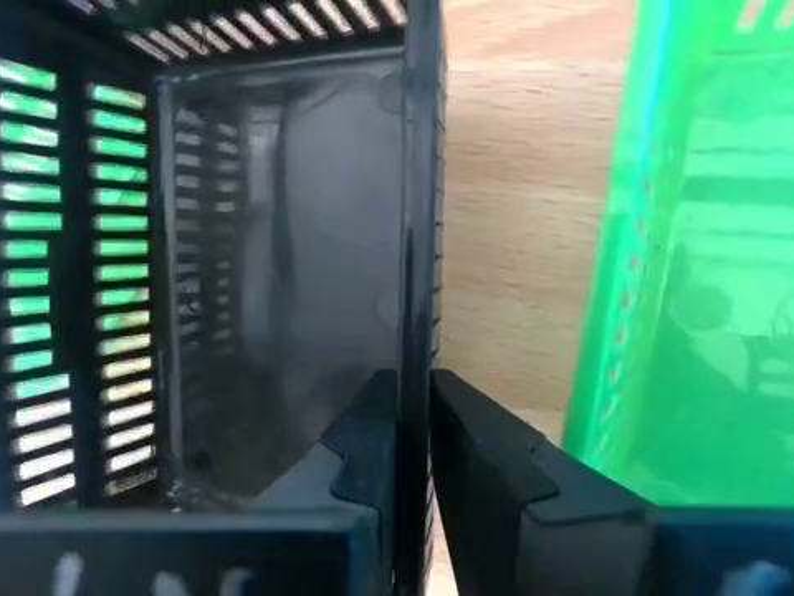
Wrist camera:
Judging by the photo, are the gripper fingertips left of the green basket at (x=731, y=249) or right of it? Left
Which horizontal direction does the green basket at (x=731, y=249) take toward the black basket at (x=253, y=249) in this image, right or left? Left
